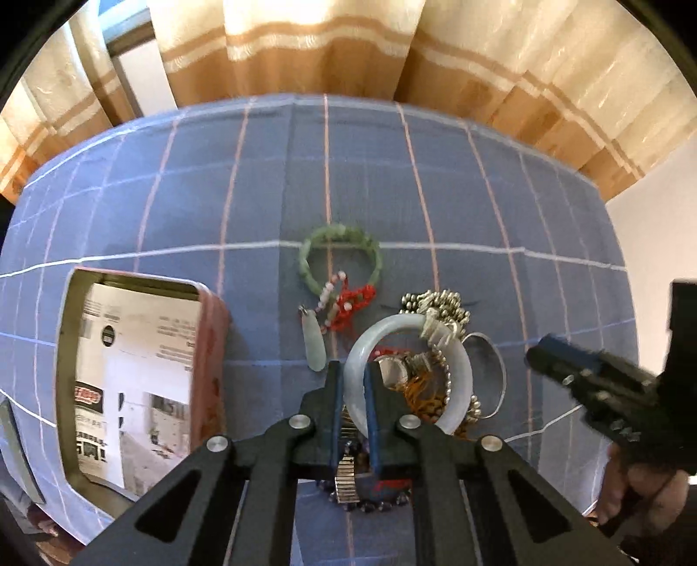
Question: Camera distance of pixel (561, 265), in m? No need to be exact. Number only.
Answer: 0.25

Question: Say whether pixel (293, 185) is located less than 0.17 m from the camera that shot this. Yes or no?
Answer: no

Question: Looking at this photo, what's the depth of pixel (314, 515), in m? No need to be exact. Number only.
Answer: 0.15

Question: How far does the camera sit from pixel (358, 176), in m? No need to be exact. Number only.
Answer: 0.23

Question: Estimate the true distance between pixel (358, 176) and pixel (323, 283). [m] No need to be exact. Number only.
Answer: 0.11

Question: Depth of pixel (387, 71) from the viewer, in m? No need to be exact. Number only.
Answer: 0.44

